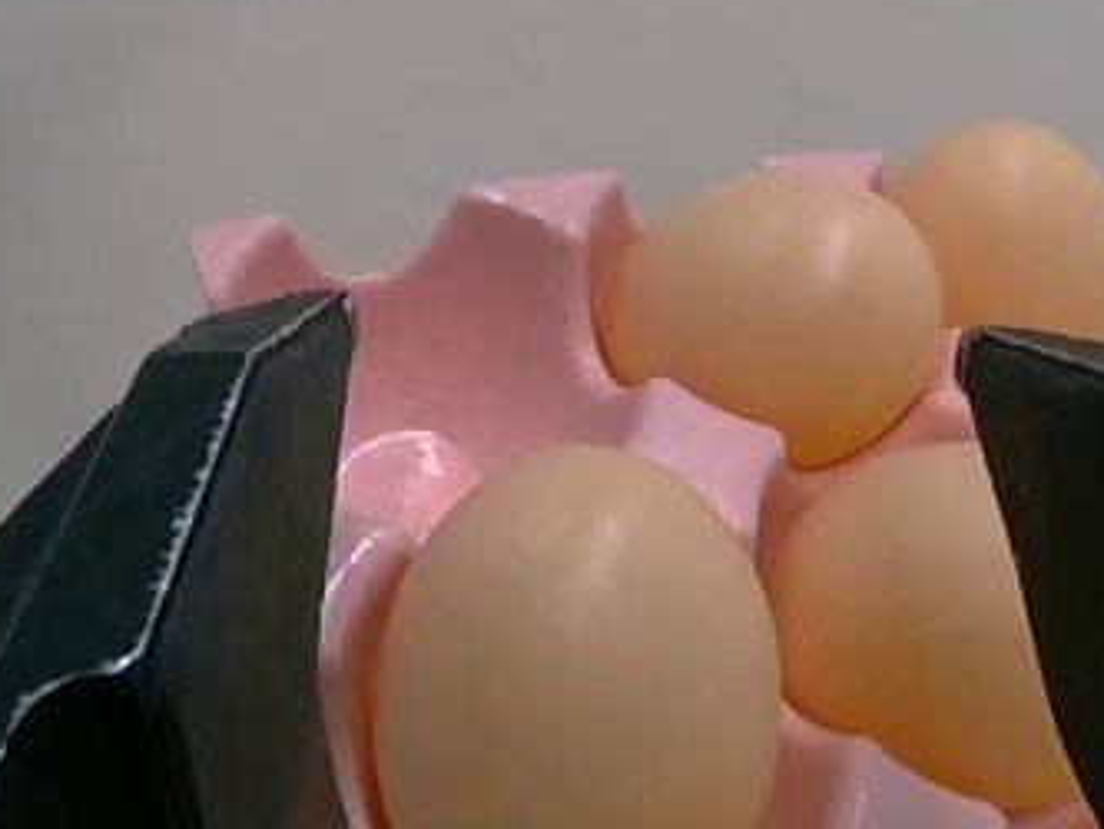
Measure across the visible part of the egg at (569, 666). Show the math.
True size ≈ 3.7 cm
Edges: (395, 601), (777, 745)
Size in pixels = √((777 - 395)² + (745 - 601)²) = 408 px
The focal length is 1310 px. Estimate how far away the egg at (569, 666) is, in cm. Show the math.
Distance = focal length · true size / size in pixels = 1310 · 3.7 / 408 = 11.9 cm
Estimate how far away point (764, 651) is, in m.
0.119
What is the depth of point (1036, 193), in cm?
17.8
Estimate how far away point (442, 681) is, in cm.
11.8
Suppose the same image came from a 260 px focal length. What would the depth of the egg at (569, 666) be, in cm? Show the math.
Distance = focal length · true size / size in pixels = 260 · 3.7 / 408 = 2.4 cm
